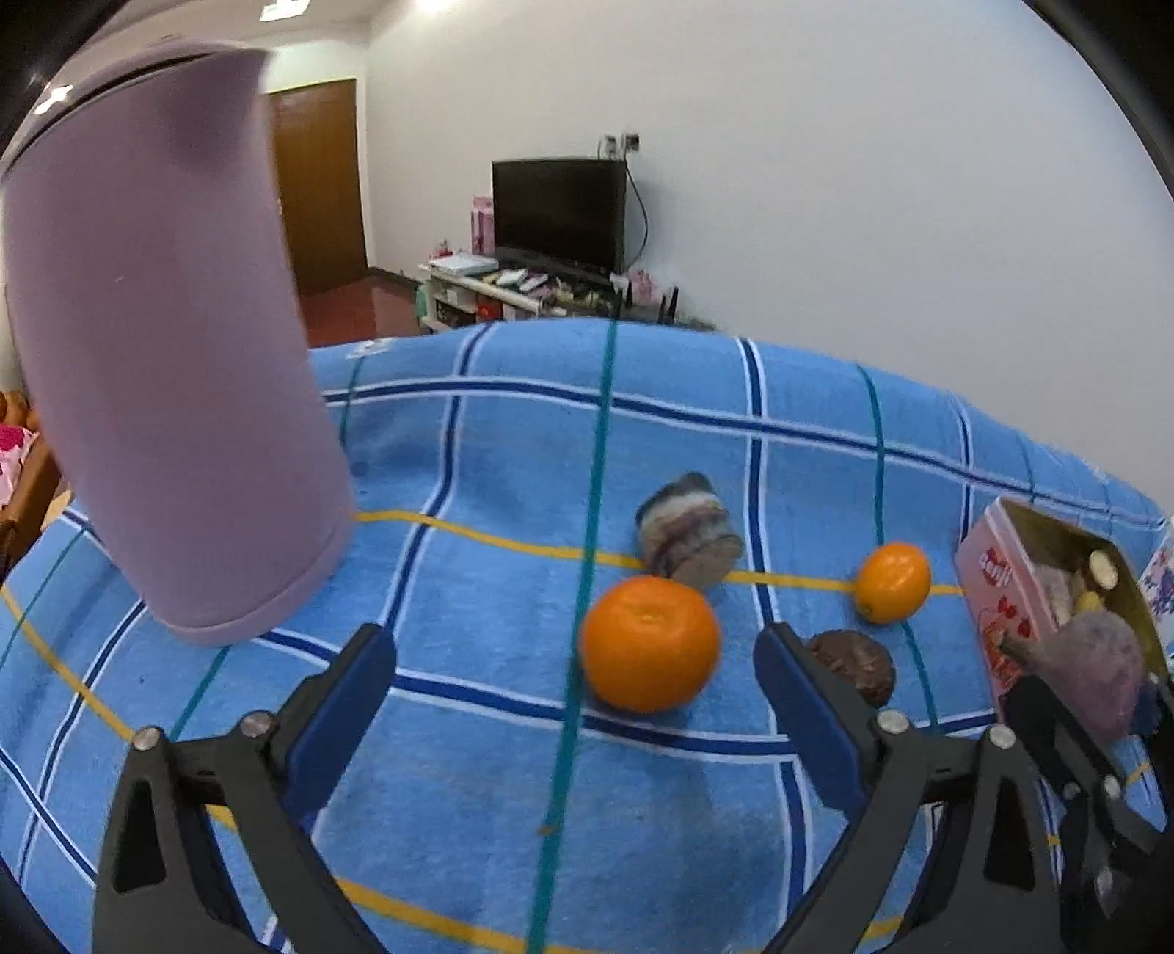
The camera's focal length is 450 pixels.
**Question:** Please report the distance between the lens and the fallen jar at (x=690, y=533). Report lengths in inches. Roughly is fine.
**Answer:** It's roughly 7 in from the lens.

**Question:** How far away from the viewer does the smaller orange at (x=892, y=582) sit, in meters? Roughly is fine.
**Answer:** I'd estimate 0.16 m.

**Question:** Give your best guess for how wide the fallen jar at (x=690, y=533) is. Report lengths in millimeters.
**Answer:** Close to 41 mm.

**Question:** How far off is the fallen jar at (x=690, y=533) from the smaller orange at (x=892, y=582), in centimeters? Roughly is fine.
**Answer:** Somewhere around 10 cm.

